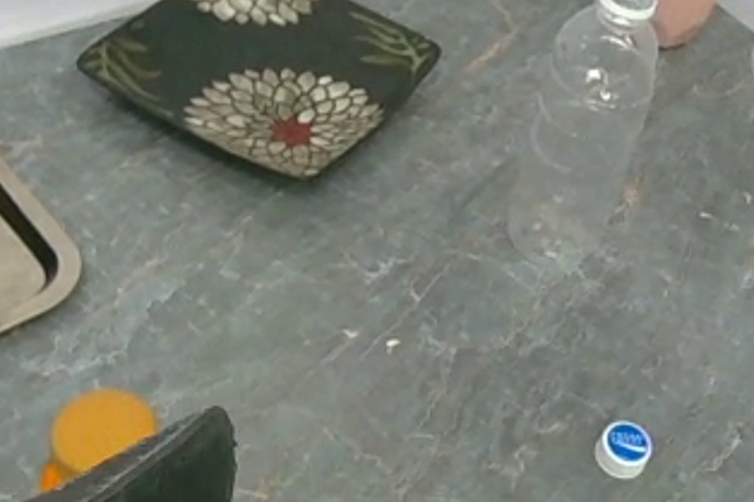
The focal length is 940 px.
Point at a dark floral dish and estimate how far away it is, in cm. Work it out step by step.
Pixel: (253, 58)
Opposite edges: (150, 7), (382, 121)
Size in the image = √((382 - 150)² + (121 - 7)²) = 258 px
Real size ≈ 19.3 cm
Depth = focal length × real size / size in the image = 940 × 19.3 / 258 = 70.3 cm
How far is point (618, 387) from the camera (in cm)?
58.3
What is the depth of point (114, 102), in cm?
64.2
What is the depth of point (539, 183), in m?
0.584
